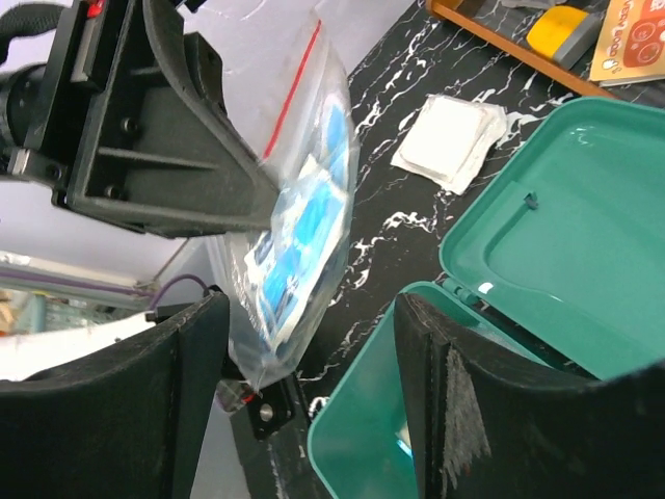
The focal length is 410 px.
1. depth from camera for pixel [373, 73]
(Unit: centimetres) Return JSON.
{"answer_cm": 54.8}
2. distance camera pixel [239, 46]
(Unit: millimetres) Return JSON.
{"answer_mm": 529}
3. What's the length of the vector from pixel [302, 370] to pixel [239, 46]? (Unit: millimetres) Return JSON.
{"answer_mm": 420}
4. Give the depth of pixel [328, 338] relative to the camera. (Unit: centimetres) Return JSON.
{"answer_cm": 47.4}
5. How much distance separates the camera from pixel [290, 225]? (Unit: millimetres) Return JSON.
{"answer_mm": 143}
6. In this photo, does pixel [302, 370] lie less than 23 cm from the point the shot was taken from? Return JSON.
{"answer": false}
